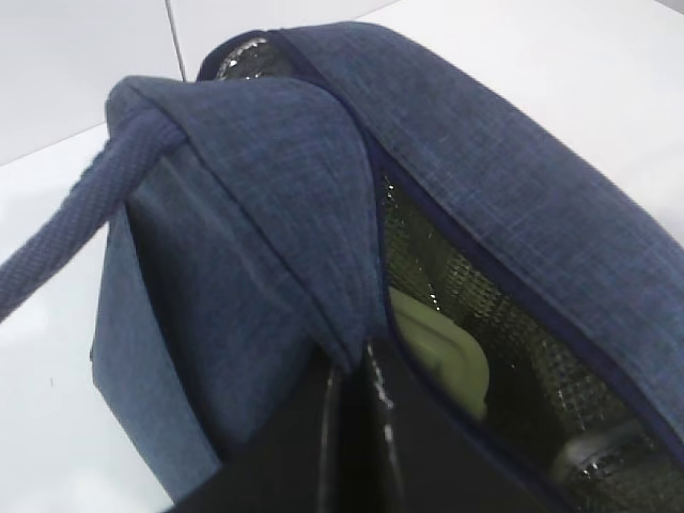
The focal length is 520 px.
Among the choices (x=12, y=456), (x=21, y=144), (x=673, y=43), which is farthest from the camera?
(x=673, y=43)

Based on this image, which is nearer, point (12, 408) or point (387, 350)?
point (387, 350)

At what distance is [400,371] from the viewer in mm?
89

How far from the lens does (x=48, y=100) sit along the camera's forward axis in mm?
395

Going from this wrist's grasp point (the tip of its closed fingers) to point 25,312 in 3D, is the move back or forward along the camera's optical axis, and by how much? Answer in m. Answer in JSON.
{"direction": "forward", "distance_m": 0.199}

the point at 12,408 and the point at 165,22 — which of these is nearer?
the point at 12,408

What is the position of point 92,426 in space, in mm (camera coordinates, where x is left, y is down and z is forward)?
(132, 99, 280)

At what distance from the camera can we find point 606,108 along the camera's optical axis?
478 millimetres

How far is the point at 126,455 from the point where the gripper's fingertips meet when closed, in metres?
0.205

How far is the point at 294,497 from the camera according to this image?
6.3 cm

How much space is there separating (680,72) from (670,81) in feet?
0.080

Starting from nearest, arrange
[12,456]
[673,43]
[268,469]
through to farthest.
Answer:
[268,469] < [12,456] < [673,43]

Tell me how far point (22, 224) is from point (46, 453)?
0.163m

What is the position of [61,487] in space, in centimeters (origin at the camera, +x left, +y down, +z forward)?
(13.8, 12.2, 26.0)

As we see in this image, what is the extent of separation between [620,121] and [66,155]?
18.19 inches

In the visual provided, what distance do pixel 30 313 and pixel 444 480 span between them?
0.321 m

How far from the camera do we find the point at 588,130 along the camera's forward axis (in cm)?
45.7

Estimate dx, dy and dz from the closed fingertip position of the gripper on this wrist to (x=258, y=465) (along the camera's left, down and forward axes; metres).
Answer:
(0.014, -0.005, -0.049)

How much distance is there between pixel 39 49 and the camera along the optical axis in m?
0.371

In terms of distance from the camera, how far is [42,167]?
0.397 meters

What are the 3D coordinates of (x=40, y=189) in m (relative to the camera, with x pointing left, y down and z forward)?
(0.217, -0.036, 0.382)

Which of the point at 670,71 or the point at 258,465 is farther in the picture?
the point at 670,71

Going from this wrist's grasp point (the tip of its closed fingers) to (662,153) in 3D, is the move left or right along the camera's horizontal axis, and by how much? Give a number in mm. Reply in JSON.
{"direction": "right", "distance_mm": 266}

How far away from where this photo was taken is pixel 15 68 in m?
0.369

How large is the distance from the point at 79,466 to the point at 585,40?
22.63 inches

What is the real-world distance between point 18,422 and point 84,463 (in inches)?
1.70

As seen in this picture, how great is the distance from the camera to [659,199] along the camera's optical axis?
0.411m
